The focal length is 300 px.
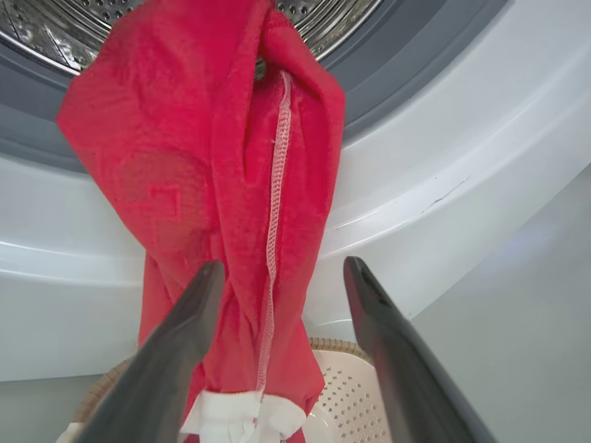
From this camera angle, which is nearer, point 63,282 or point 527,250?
point 63,282

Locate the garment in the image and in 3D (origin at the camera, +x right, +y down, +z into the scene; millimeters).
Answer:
(218,185), at (-32, -15, 126)

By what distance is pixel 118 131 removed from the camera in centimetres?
12.2

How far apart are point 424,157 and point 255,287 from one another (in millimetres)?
128

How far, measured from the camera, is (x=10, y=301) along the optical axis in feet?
0.615

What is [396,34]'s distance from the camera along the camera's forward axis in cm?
14.3

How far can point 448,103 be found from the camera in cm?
16.0

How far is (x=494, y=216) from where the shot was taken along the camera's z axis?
0.227 meters

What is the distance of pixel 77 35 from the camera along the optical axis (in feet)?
0.546

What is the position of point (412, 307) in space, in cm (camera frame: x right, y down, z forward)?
(13.2, 9.8, 34.4)

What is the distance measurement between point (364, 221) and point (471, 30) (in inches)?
4.91

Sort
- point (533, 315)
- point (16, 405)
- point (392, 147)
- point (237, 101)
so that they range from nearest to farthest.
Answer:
point (237, 101) → point (392, 147) → point (16, 405) → point (533, 315)

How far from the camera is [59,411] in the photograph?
31.6 cm

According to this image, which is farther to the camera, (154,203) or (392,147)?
(392,147)

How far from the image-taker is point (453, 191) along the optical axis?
0.646 ft

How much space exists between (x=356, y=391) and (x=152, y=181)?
0.293m

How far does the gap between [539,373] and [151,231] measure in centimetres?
66.1

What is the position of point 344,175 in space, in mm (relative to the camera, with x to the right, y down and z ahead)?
(30, -29, 187)
